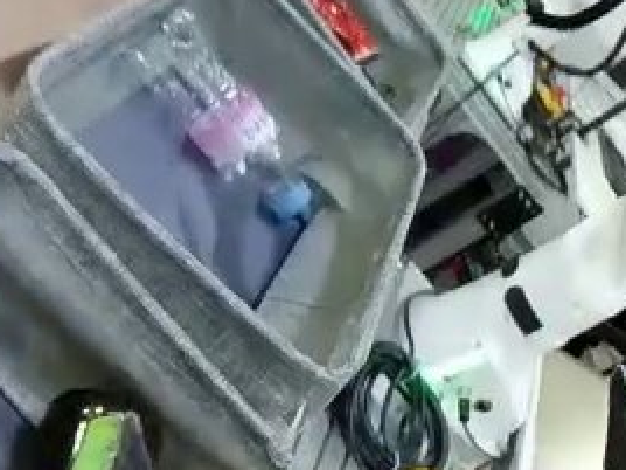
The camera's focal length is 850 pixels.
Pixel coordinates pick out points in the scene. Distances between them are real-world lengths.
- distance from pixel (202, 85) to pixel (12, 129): 24.3 cm.
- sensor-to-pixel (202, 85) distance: 60.1 cm.
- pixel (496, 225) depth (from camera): 220.9 cm.
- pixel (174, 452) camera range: 39.1 cm.
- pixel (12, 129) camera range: 37.3 cm.
